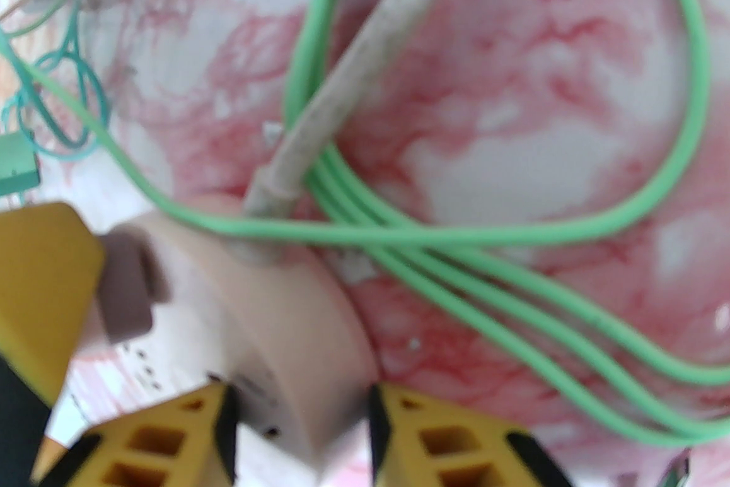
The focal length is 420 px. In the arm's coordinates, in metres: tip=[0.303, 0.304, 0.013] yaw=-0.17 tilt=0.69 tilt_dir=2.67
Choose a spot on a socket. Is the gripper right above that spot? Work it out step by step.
Socket: at (305, 335)
Spot straight below the gripper: (315, 409)
Gap right in the image: about -0.004 m
Gap up in the image: about 0.021 m
Image right, in the arm's axes = (cos(yaw), sin(yaw)) = (cos(-0.17), sin(-0.17)) = (0.986, -0.169)
Image up, in the arm's axes = (-sin(yaw), cos(yaw)) = (0.169, 0.986)
Move = gap right * image right + gap up * image up = -0.004 * (0.986, -0.169) + 0.021 * (0.169, 0.986) = (0.000, 0.021) m
New position = tip + move = (0.303, 0.304) + (0.000, 0.021) = (0.303, 0.325) m
Length of the move = sqrt(0.000^2 + 0.021^2) = 0.021 m
Lined up (within 0.02 m)? 0.021 >= 0.02, so no
